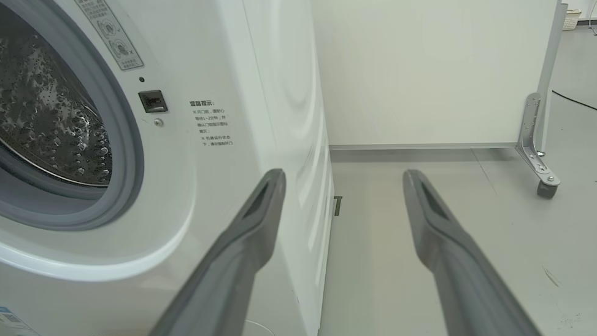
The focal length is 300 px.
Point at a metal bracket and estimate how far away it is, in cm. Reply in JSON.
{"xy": [527, 152], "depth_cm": 90.1}
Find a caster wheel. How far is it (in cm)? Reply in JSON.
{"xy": [546, 190], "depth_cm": 79.9}
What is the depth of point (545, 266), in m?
0.632
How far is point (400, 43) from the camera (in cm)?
81.4
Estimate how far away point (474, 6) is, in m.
0.749
